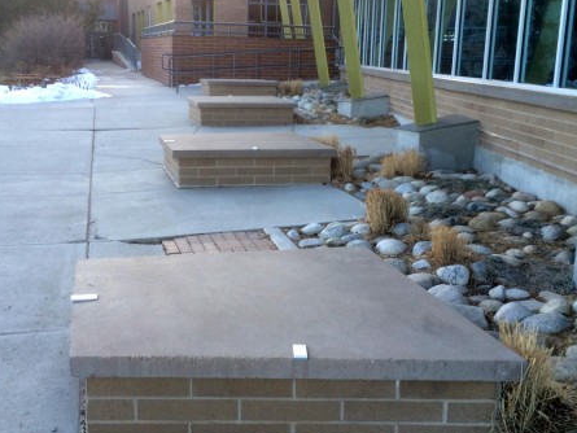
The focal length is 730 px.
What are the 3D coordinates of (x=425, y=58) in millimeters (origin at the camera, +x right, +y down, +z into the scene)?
(1875, -2153, 10015)

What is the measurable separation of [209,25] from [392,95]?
14508 millimetres

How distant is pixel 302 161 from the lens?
8.62 m

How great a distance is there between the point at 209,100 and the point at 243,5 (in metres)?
20.4

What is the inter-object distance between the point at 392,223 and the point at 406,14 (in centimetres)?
447

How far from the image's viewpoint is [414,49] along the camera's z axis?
10102 millimetres

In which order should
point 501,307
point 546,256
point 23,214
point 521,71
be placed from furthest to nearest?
point 521,71 → point 23,214 → point 546,256 → point 501,307

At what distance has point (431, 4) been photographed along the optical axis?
1326 centimetres

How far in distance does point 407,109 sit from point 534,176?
6565mm

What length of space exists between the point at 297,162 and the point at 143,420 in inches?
227

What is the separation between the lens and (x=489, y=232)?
262 inches

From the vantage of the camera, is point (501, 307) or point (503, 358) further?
point (501, 307)

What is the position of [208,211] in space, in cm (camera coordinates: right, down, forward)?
(-81, -5, 735)

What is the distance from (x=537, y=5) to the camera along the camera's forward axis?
885 cm

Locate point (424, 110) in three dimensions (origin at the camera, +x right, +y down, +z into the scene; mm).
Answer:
(1847, -1437, 9974)

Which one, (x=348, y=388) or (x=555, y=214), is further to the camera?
(x=555, y=214)

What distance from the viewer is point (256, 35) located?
27099mm

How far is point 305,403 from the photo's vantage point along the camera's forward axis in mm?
3096

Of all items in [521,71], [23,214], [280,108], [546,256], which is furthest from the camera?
[280,108]

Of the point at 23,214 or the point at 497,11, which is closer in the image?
the point at 23,214

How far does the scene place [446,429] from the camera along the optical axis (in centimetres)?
317

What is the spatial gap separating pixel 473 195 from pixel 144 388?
229 inches

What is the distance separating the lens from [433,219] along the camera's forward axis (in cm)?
696
